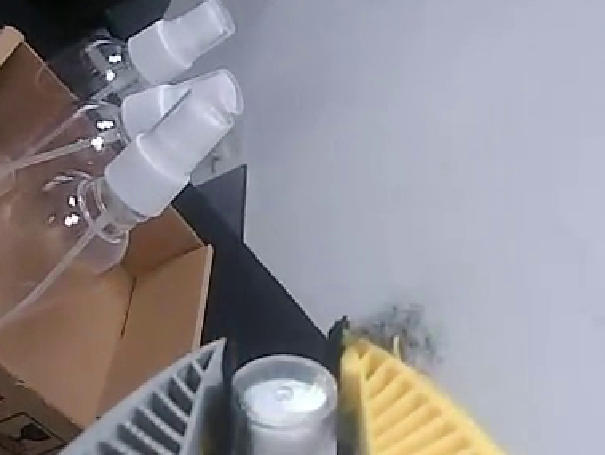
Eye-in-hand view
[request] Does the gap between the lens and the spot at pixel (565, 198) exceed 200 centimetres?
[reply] No
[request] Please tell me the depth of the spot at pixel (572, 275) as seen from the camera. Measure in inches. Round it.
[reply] 33 inches
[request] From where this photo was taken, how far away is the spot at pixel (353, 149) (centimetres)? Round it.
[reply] 117 centimetres
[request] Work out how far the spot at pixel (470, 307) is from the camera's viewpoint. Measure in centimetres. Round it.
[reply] 92 centimetres
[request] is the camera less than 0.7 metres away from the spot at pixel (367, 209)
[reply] No
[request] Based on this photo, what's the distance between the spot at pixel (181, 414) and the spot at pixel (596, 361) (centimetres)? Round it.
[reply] 78 centimetres
